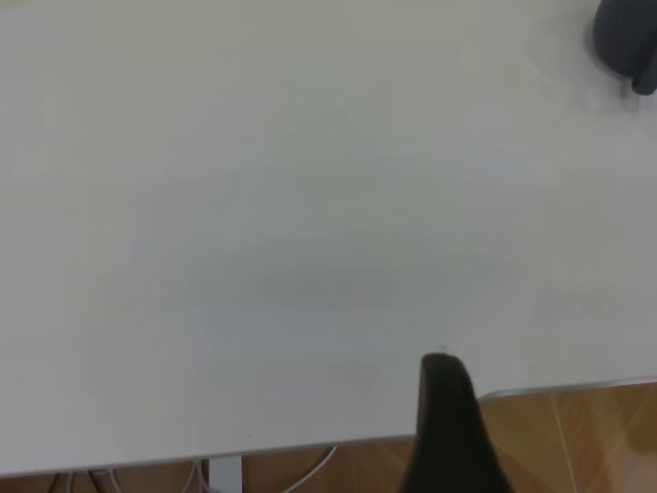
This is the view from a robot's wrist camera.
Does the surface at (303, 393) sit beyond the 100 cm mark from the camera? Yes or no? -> No.
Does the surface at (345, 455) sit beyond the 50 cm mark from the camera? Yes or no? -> Yes.
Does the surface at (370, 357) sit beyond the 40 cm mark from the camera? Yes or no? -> Yes.
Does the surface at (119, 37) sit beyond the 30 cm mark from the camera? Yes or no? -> Yes.
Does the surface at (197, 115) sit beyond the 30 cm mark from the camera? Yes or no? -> Yes.
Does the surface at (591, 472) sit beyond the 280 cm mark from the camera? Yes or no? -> No.
